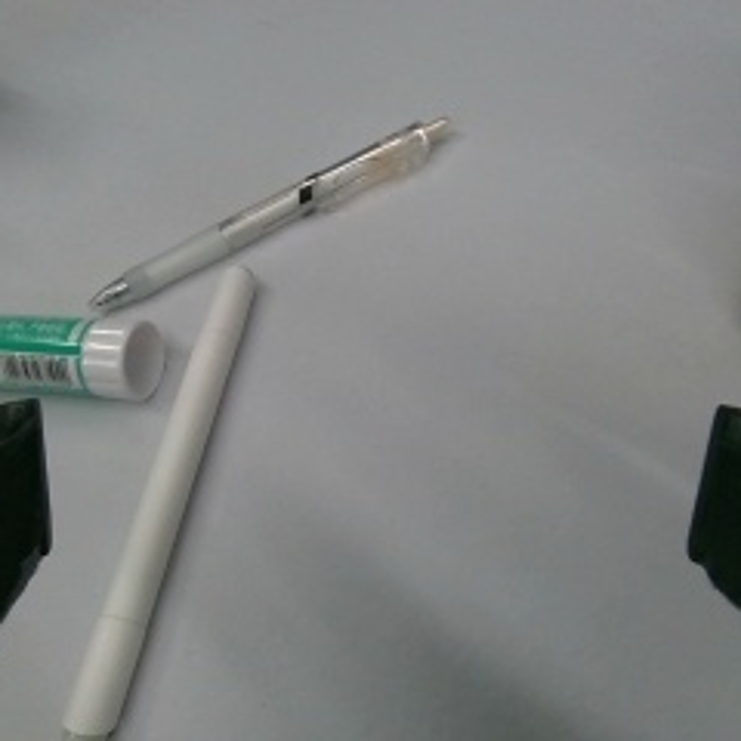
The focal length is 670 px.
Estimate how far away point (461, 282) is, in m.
0.211
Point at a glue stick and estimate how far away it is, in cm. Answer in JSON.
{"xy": [20, 353], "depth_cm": 21.0}
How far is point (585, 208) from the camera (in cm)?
21.6
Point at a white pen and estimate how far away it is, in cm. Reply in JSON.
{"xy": [393, 159], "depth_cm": 24.6}
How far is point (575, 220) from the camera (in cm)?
21.3
